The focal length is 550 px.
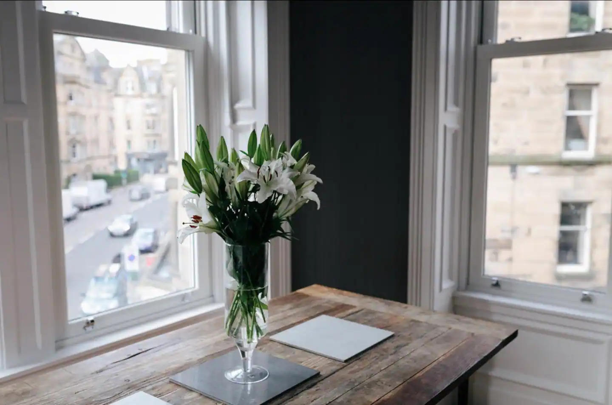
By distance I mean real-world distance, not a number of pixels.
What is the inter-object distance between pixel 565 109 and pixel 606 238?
21.6 inches

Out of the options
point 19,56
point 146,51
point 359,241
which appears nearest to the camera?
point 19,56

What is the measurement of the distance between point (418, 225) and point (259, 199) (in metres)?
1.36

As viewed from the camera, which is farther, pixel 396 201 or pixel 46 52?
pixel 396 201

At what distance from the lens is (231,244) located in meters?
1.31

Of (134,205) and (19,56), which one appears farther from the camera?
(134,205)

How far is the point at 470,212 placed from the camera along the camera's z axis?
101 inches

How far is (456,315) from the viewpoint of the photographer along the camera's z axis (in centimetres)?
187

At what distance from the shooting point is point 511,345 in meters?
2.40

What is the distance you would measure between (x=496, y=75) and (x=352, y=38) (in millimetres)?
659

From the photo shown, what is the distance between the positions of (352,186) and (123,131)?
1.04 m

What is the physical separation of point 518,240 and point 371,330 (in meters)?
1.07

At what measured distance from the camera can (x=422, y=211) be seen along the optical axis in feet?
7.93

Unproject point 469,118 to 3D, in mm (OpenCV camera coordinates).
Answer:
(738, -378, 2502)

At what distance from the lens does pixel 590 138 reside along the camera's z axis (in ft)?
7.36

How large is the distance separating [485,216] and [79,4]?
74.0 inches

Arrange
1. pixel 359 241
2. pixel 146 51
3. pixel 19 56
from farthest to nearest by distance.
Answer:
1. pixel 359 241
2. pixel 146 51
3. pixel 19 56

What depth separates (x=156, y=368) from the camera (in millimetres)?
1445

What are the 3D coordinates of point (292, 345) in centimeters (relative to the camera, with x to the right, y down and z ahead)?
(-4, 41, 160)

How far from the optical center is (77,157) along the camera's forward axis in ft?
6.50

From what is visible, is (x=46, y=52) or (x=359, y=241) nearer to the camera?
(x=46, y=52)

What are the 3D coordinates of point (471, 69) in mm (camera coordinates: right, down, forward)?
(740, -591, 2471)

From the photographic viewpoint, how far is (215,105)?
7.82 ft
